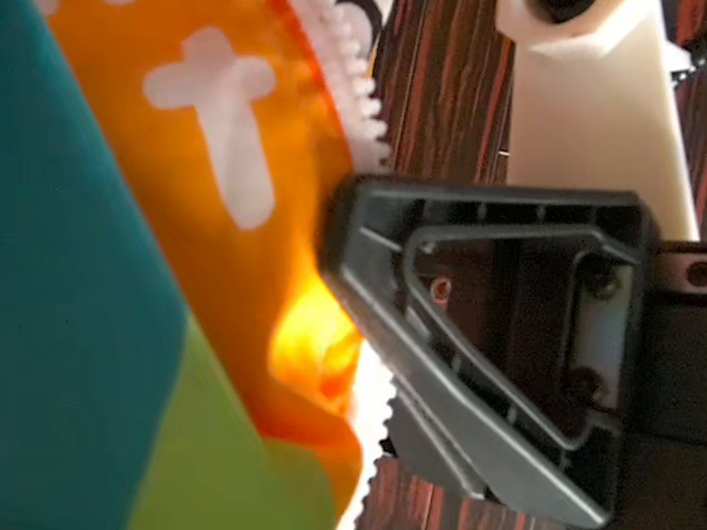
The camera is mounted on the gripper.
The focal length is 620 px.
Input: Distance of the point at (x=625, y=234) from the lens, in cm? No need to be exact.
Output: About 13 centimeters
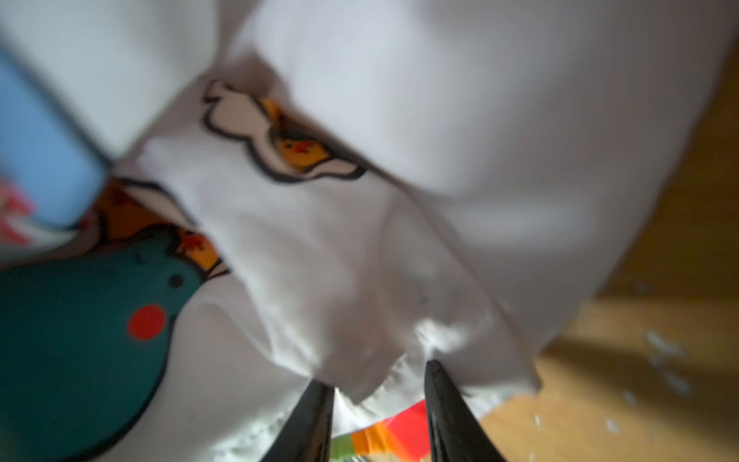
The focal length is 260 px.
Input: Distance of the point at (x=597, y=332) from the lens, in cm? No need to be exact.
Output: About 7 centimeters
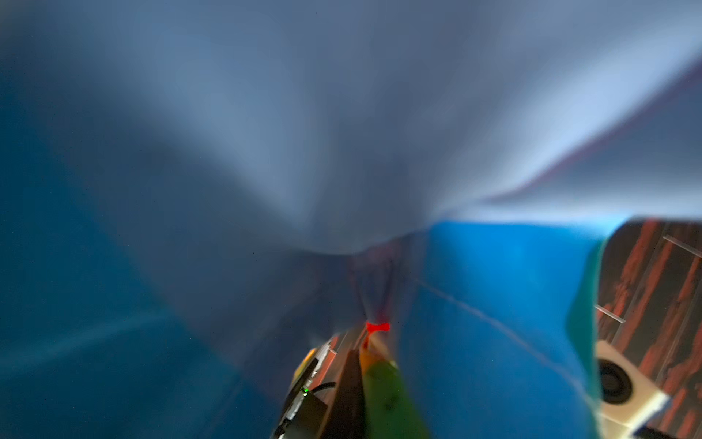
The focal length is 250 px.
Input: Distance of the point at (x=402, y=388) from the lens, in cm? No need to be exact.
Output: About 7 centimeters
